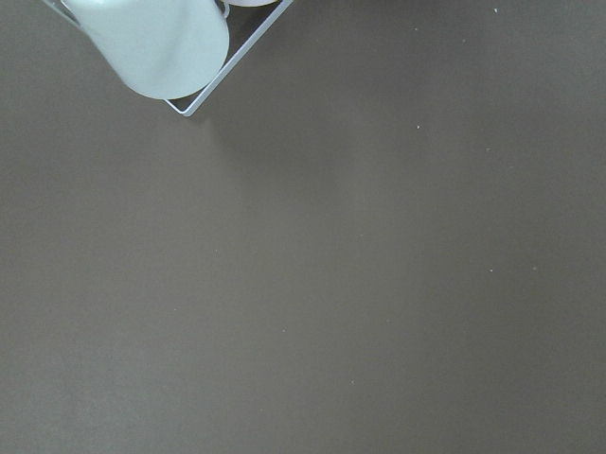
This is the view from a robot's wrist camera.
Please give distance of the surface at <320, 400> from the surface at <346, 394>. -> 22 millimetres
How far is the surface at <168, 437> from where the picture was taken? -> 380 millimetres
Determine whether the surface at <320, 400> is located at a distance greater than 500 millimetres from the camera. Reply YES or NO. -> NO
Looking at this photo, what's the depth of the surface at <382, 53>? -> 354 millimetres
